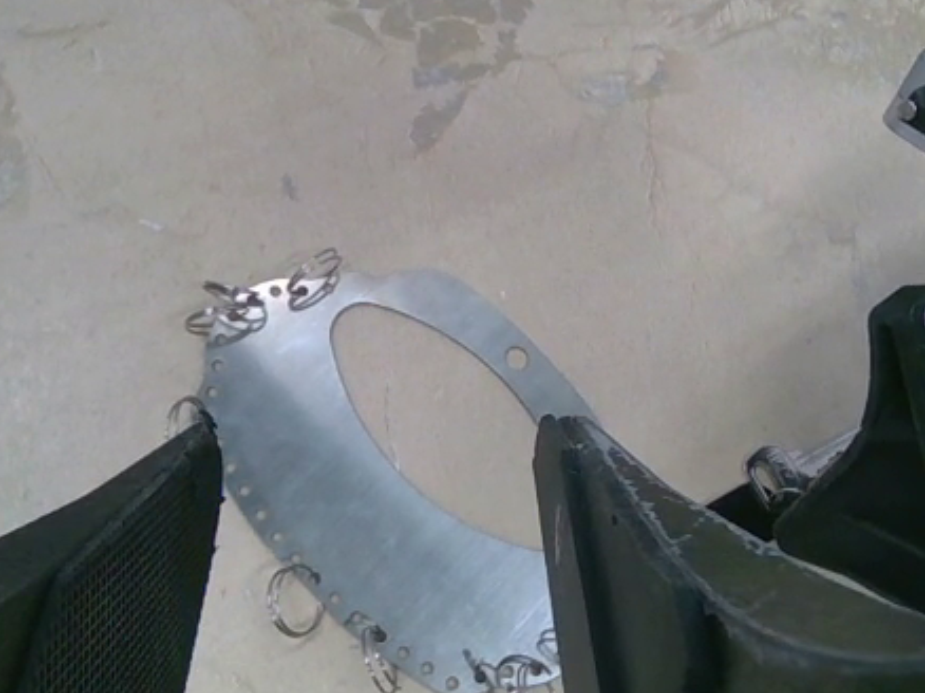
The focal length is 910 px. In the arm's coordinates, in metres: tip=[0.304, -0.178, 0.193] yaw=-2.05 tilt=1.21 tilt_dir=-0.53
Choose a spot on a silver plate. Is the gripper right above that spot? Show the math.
Silver plate: at (417, 571)
Where the gripper would land: (349, 537)
Error right in the picture ≈ 0.024 m
Error up in the picture ≈ -0.011 m
Picture right, in the arm's axes = (cos(yaw), sin(yaw)) = (cos(-2.05), sin(-2.05)) = (-0.461, -0.887)
Picture up, in the arm's axes = (-sin(yaw), cos(yaw)) = (0.887, -0.461)
Move = error right × picture right + error up × picture up = 0.024 × (-0.461, -0.887) + (-0.011) × (0.887, -0.461) = (-0.021, -0.016) m
Goal = tip + move = (0.304, -0.178) + (-0.021, -0.016) = (0.283, -0.194) m
Distance to move = √((-0.021)² + (-0.016)²) = 0.026 m
Lined up (within 0.02 m)? 0.026 ≥ 0.02, so no
